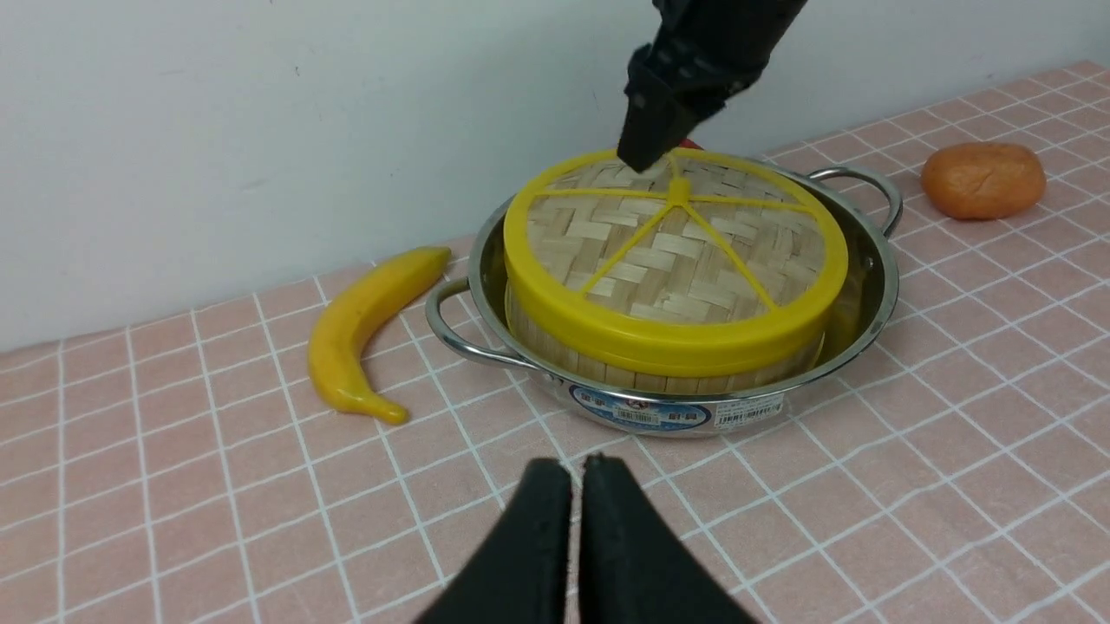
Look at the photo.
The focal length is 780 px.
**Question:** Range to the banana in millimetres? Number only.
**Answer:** 562

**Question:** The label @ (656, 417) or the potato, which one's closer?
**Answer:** label

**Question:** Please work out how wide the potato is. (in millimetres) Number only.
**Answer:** 61

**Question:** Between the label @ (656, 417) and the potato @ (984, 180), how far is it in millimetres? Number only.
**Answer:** 366

